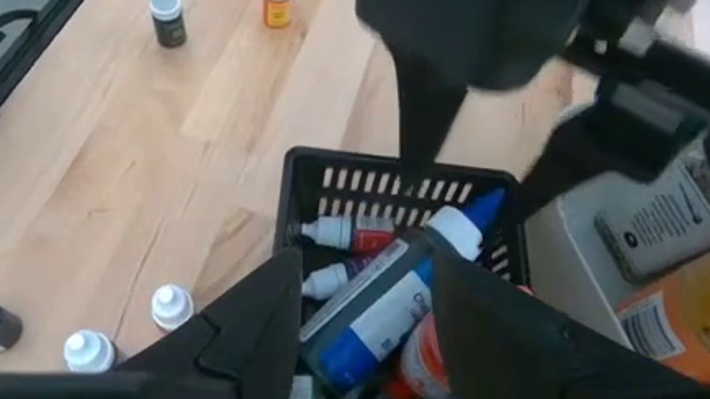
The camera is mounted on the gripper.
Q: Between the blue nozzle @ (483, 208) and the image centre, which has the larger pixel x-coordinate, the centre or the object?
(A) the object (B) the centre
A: (A) the object
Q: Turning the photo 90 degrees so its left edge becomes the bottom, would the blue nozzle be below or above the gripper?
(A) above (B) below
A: (A) above
